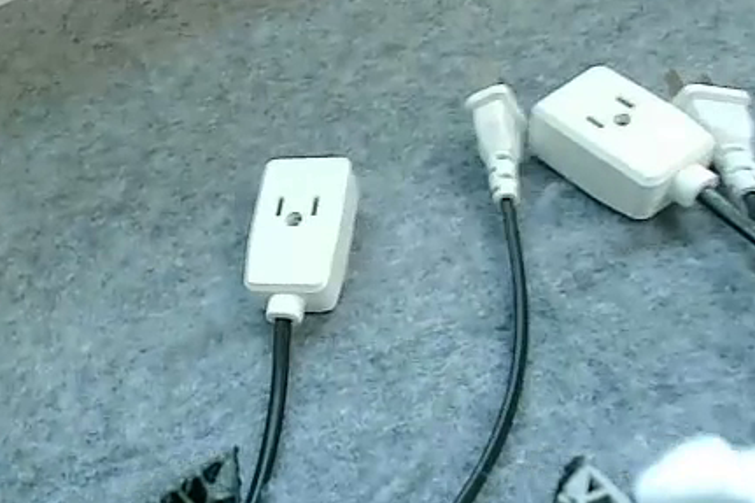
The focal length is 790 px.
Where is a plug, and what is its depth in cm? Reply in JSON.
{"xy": [620, 142], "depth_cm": 23.5}
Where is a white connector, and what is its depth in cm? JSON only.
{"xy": [496, 113], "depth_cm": 25.5}
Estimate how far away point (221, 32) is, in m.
0.348
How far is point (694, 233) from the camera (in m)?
0.234
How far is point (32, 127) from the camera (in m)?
0.345
